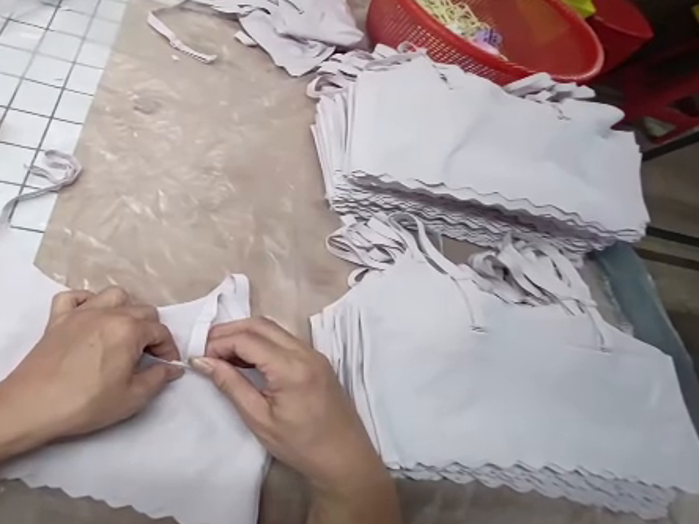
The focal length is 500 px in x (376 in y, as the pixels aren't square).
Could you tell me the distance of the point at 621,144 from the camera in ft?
2.018

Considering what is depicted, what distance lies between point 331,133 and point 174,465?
375 millimetres

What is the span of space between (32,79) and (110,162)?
129mm

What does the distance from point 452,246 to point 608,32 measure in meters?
1.864

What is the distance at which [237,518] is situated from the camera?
32.7 centimetres

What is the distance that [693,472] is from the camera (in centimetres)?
53.3

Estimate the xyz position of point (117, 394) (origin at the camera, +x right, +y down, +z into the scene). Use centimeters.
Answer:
(-12.2, 9.6, 25.8)

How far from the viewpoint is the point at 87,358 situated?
0.252 metres

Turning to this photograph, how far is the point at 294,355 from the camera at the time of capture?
0.317m

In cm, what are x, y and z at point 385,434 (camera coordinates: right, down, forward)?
(1.4, 14.4, 37.0)

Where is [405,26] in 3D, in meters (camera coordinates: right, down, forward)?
(0.066, -0.379, 0.623)

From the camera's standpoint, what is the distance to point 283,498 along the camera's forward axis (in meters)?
0.358

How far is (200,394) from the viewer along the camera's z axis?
34.7 centimetres

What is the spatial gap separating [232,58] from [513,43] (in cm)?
51.1

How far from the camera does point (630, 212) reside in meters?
0.592

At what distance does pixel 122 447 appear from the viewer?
303mm

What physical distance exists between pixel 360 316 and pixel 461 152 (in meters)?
0.225

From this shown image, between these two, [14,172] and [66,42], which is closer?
[14,172]

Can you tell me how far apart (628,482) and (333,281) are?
28.5cm
